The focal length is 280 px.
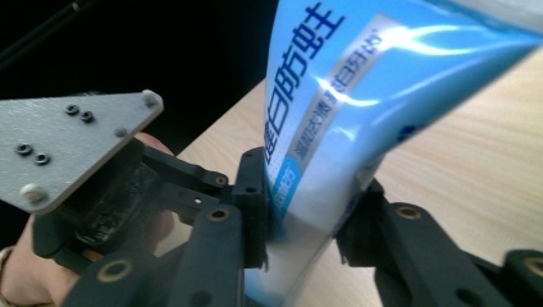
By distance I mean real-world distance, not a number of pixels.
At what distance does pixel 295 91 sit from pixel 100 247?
126 mm

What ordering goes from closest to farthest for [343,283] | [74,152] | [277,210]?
[277,210] < [74,152] < [343,283]

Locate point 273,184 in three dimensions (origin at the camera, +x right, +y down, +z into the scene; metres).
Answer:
(0.001, 0.009, 0.079)

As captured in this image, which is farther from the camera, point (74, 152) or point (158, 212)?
point (158, 212)

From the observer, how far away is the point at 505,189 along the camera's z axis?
0.619 feet

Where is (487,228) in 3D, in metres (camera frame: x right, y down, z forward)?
(0.140, 0.049, 0.179)

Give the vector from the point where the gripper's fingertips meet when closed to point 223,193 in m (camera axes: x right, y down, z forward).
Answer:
(-0.037, 0.018, 0.053)

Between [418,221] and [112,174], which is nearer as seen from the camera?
[418,221]

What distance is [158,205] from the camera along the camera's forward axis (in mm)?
158

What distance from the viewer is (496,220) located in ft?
0.586

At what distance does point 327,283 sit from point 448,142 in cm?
15.7

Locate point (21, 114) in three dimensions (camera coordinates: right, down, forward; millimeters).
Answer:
(-98, -15, 108)

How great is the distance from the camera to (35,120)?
0.108m

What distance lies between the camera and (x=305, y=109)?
61 millimetres

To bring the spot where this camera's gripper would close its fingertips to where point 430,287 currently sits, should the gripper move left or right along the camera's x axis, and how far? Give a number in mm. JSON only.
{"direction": "right", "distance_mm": 19}

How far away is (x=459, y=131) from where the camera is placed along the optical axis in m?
0.241

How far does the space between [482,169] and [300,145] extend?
0.208m

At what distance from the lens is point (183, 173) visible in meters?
0.166

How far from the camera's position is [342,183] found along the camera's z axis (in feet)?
0.209

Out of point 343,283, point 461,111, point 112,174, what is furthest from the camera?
point 461,111

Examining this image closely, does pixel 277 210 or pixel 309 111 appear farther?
pixel 277 210

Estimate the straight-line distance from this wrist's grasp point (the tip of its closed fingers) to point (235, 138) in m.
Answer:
0.359

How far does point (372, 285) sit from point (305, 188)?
0.158 metres

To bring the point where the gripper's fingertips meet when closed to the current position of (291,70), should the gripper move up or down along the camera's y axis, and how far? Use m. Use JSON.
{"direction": "up", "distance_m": 0.025}

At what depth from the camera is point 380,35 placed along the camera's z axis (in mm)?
48

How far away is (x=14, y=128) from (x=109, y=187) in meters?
0.046

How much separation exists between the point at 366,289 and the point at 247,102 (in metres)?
0.411
